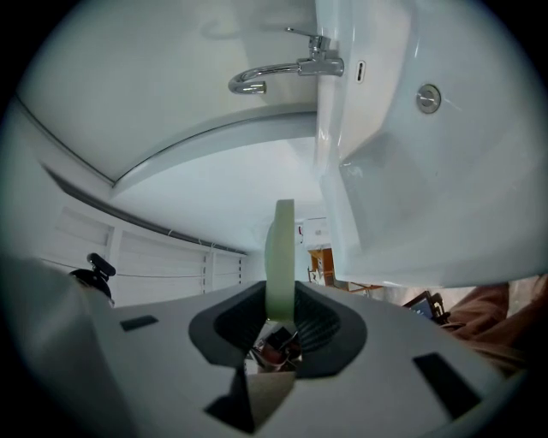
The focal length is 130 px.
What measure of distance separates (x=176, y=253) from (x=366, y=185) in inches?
105.09

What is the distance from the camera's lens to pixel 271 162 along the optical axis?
57.3cm

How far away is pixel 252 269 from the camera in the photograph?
13.622 feet

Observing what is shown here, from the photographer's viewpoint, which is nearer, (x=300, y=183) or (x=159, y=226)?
(x=300, y=183)

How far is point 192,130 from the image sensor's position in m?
0.507

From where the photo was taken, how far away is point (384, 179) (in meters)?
0.309

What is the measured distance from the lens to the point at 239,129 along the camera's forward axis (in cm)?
52.6

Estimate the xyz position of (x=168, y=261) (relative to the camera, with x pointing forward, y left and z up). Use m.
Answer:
(1.693, 1.801, -0.709)

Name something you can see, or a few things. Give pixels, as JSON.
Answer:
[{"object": "sink", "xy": [445, 222]}, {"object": "soap dish", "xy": [280, 252]}]

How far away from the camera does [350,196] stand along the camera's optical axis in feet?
1.202

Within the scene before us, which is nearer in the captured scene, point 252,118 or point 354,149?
point 354,149

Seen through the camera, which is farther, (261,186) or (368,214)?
(261,186)

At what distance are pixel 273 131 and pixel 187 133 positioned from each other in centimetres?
45.5

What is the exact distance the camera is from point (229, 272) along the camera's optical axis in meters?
3.614

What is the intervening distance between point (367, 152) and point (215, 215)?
122.2cm

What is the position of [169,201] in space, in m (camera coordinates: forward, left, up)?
(0.849, 0.857, 0.134)

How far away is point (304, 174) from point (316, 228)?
780mm

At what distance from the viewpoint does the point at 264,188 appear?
78.3 centimetres
